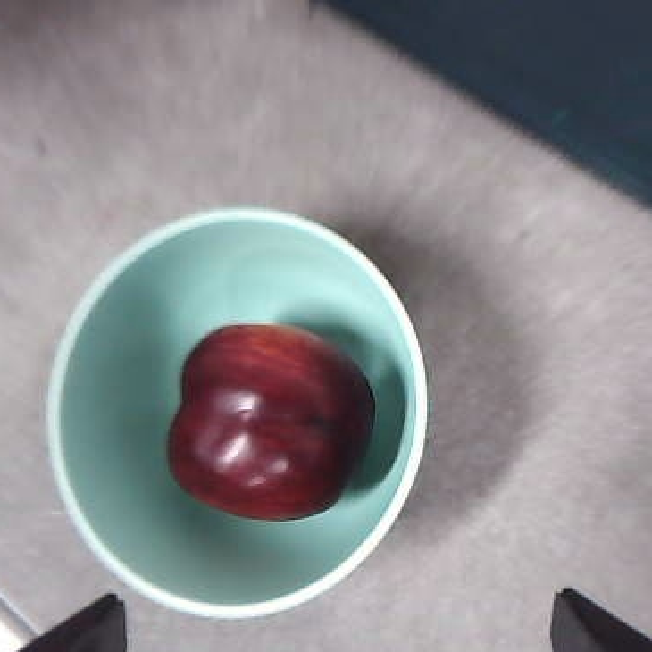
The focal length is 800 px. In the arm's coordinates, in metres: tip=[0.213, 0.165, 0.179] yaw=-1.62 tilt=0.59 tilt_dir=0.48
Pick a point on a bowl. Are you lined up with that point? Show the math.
Bowl: at (117, 509)
Where the gripper would land: (484, 575)
Gap right in the image ≈ -0.115 m
Gap up in the image ≈ 0.019 m
Image right, in the arm's axes = (cos(yaw), sin(yaw)) = (cos(-1.62), sin(-1.62)) = (-0.049, -0.999)
Image up, in the arm's axes = (-sin(yaw), cos(yaw)) = (0.999, -0.049)
Move = gap right × image right + gap up × image up = -0.115 × (-0.049, -0.999) + 0.019 × (0.999, -0.049) = (0.025, 0.114) m
New position = tip + move = (0.213, 0.165) + (0.025, 0.114) = (0.238, 0.279) m
Length of the move = √(0.025² + 0.114²) = 0.117 m
Lined up (within 0.02 m)? 0.117 ≥ 0.02, so no
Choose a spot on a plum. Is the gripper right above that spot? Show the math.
Plum: at (268, 418)
Where the gripper would land: (484, 575)
Gap right in the image ≈ -0.053 m
Gap up in the image ≈ 0.045 m
Image right, in the arm's axes = (cos(yaw), sin(yaw)) = (cos(-1.62), sin(-1.62)) = (-0.049, -0.999)
Image up, in the arm's axes = (-sin(yaw), cos(yaw)) = (0.999, -0.049)
Move = gap right × image right + gap up × image up = -0.053 × (-0.049, -0.999) + 0.045 × (0.999, -0.049) = (0.048, 0.051) m
New position = tip + move = (0.213, 0.165) + (0.048, 0.051) = (0.261, 0.216) m
Length of the move = √(0.048² + 0.051²) = 0.070 m
Lined up (within 0.02 m)? 0.070 ≥ 0.02, so no
